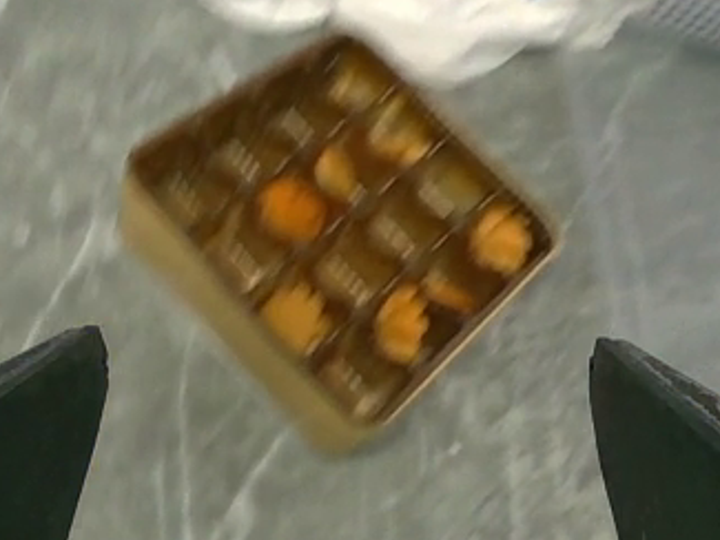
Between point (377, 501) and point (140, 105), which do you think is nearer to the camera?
point (377, 501)

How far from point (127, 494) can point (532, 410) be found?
23.1 centimetres

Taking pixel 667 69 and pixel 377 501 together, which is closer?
pixel 377 501

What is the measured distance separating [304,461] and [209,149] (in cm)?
17.0

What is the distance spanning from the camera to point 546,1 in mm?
623

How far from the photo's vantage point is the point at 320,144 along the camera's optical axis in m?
0.488

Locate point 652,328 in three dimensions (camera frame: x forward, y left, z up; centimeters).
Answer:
(55.9, -19.0, -3.8)

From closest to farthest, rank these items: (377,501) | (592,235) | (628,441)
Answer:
(628,441) → (377,501) → (592,235)

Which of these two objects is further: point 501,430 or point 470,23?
point 470,23

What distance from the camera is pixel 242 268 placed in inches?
17.75

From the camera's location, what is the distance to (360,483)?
1.487ft

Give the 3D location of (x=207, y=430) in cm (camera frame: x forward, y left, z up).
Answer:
(44.0, 7.7, -8.1)

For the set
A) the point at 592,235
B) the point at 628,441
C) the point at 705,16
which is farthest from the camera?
the point at 705,16

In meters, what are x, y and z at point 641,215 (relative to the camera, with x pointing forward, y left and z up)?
(0.599, -0.196, 0.038)

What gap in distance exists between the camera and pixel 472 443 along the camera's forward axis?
48.4 cm

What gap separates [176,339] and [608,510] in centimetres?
26.0

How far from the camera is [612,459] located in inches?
5.27

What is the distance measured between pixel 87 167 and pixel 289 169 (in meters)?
0.113

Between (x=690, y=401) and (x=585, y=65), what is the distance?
1.911 feet

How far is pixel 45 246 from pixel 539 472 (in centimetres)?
29.6

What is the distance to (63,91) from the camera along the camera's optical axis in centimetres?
49.9

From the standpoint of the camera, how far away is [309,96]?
499 millimetres

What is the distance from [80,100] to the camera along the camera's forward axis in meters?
0.499
